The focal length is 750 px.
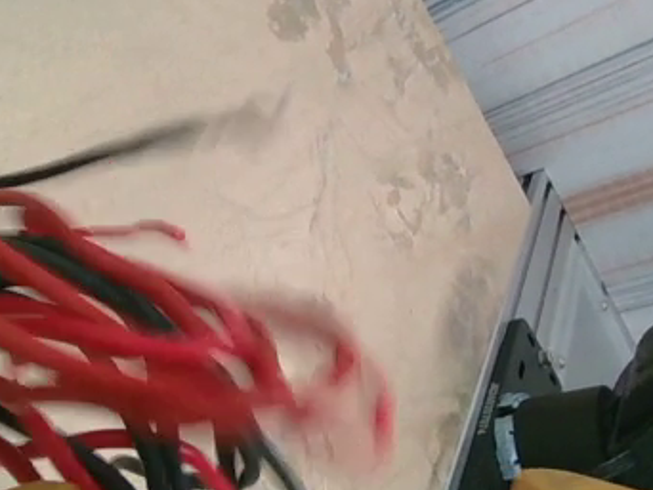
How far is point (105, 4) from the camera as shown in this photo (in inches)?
11.56

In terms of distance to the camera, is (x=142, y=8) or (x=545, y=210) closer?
(x=142, y=8)

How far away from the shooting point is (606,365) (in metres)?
0.664

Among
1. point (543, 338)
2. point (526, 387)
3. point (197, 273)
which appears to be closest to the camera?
point (197, 273)

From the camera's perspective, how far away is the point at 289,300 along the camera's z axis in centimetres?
33.4

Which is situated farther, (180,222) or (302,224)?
(302,224)

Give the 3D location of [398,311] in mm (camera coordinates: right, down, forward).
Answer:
(38, 36, 407)

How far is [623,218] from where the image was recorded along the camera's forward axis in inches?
27.22

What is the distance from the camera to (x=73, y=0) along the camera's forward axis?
0.280 meters

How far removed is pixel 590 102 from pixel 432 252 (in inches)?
10.80

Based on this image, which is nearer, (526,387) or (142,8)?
(142,8)

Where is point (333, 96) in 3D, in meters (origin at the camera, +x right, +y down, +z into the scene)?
(0.003, -0.084, 0.420)

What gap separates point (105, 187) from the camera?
0.267 meters

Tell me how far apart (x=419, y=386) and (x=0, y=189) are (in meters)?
0.249

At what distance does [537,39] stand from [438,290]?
292mm

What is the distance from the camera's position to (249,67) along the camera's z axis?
14.29 inches

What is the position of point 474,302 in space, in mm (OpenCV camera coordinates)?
(95, 37, 491)

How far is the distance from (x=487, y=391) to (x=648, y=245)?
322 millimetres

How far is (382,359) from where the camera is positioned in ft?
1.248

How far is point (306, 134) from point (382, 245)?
7.6cm

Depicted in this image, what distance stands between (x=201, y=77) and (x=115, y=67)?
49mm

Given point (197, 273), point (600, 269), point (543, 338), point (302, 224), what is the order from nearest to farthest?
point (197, 273) < point (302, 224) < point (543, 338) < point (600, 269)

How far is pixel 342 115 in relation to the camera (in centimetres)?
42.2
